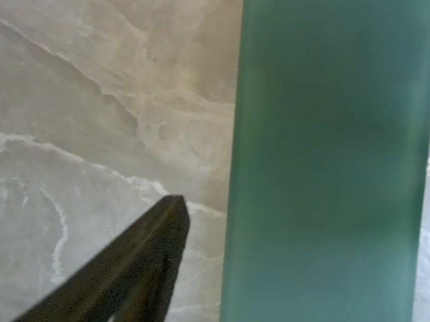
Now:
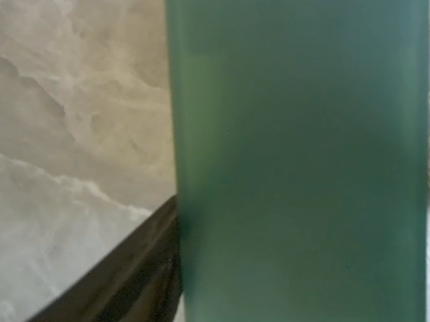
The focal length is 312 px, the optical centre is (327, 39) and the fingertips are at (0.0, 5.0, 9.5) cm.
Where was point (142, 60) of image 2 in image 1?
[202, 79]
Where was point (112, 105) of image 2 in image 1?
[176, 117]
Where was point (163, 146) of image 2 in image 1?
[218, 150]
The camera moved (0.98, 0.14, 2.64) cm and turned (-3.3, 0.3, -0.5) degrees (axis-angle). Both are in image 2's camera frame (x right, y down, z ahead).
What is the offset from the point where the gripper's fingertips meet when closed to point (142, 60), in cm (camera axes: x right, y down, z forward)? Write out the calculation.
In image 1: (202, 79)
Lens distortion: small
Corrected for the turn = (202, 79) rotated by (3.3, -0.3, 0.5) degrees = (201, 60)
Shift in x = 201 − 142 = 59 px
Pixels from centre = 201 − 327 = -126 px
Depth = (focal length × move right − pixels from centre × move ahead) / shift = (312 × 0.98 − (-126) × 2.64) / 59 = (305.76 − (-332.64)) / 59 = 638.4 / 59 = 10.8 cm
Right of the camera = (x − centre x) × depth / focal length = (142 − 327) × 10.8 / 312 = -6.4 cm
Down from the camera = (y − centre y) × depth / focal length = (60 − 39) × 10.8 / 312 = 0.7 cm
Offset = (right, down, depth) − fingertips = (-6.4, 0.7, 10.8) − (0.0, 5.0, 9.5) = (-6.4, -4.3, 1.3) cm
Between the fingers? no
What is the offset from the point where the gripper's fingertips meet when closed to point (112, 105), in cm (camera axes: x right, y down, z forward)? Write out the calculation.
In image 1: (176, 117)
Lens distortion: small
Corrected for the turn = (176, 117) rotated by (3.3, -0.3, 0.5) degrees = (175, 97)
Shift in x = 175 − 112 = 63 px
Pixels from centre = 175 − 327 = -152 px
Depth = (focal length × move right − pixels from centre × move ahead) / shift = (312 × 0.98 − (-152) × 2.64) / 63 = (305.76 − (-401.28)) / 63 = 707.04 / 63 = 11.2 cm
Right of the camera ≈ -7.8 cm
Down from the camera ≈ 2.2 cm
Offset = (right, down, depth) − fingertips = (-7.8, 2.2, 11.2) − (0.0, 5.0, 9.5) = (-7.8, -2.8, 1.7) cm
Between the fingers? no
